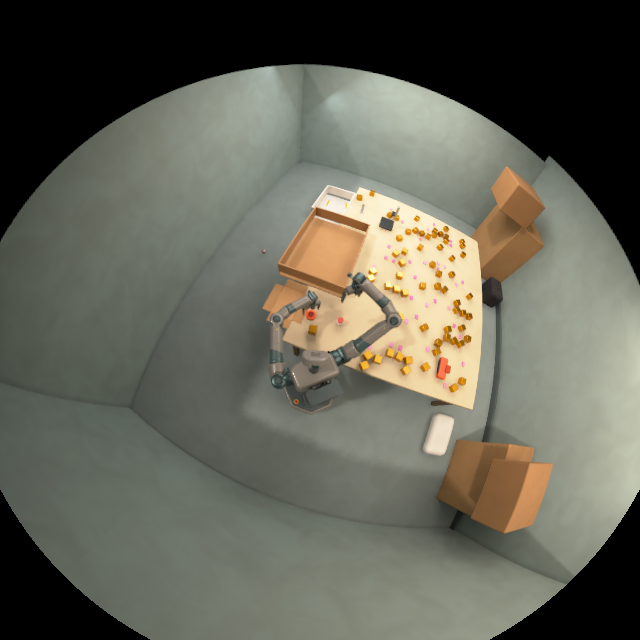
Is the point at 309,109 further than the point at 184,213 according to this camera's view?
Yes

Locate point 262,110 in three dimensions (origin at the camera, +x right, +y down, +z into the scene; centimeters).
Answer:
(-90.0, -328.0, 220.5)

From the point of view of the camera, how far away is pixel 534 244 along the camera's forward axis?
2.17m

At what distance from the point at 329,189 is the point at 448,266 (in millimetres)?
2614

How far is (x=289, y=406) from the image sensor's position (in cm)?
237.7

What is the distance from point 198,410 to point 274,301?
1.68 metres

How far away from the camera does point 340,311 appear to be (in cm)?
205.9

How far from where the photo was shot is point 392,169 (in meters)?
3.76

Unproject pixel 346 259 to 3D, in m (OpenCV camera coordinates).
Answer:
(0.286, -0.652, 2.281)

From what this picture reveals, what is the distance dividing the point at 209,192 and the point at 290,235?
145.8 cm

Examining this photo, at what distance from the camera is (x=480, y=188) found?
3.11 meters

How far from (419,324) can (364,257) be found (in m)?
0.94

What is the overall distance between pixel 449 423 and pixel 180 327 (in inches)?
150.16

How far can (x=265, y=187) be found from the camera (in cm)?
364.0

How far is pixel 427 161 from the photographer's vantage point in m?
3.23

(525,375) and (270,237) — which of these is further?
(270,237)

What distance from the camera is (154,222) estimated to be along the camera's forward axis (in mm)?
1737

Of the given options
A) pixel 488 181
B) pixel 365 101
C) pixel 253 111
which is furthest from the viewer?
pixel 488 181

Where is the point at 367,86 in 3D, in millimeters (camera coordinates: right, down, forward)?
(859, -4224, 2237)

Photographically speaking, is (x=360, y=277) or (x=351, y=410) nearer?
(x=360, y=277)

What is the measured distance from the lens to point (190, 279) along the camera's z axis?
2804mm

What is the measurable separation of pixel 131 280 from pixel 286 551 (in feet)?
9.74

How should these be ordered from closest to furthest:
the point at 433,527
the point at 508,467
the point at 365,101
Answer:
the point at 508,467, the point at 433,527, the point at 365,101
